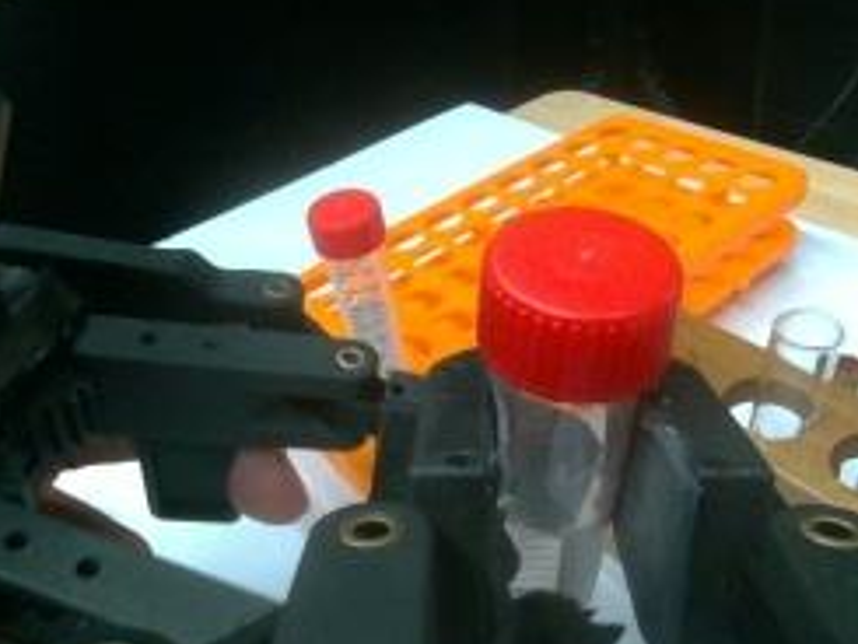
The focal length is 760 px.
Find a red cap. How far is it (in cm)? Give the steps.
Location: (583, 278)
Edge pixels: (482, 288), (675, 322)
Span in pixels = sqrt((675 - 482)^2 + (322 - 288)^2) = 196 px
Actual span: about 1.8 cm
Depth = focal length * actual span / span in pixels = 760 * 1.8 / 196 = 7.0 cm
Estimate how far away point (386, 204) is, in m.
0.480
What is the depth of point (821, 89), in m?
1.423
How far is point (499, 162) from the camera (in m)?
0.502
